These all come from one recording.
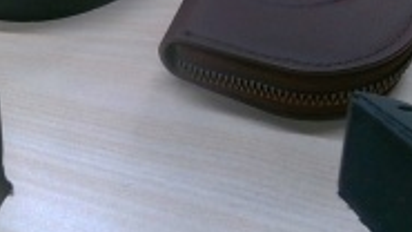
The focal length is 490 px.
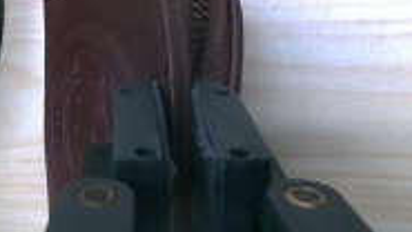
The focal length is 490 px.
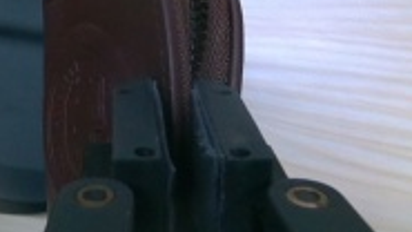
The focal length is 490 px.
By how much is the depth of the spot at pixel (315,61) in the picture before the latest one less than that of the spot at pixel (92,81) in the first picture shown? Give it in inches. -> 1.5 inches
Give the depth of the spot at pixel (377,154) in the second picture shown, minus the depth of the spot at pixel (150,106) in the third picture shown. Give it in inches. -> 2.7 inches
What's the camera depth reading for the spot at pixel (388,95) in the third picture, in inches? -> 10.6 inches
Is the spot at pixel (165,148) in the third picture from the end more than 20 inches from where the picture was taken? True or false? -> false
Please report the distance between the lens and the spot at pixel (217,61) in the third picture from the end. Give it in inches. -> 6.9 inches
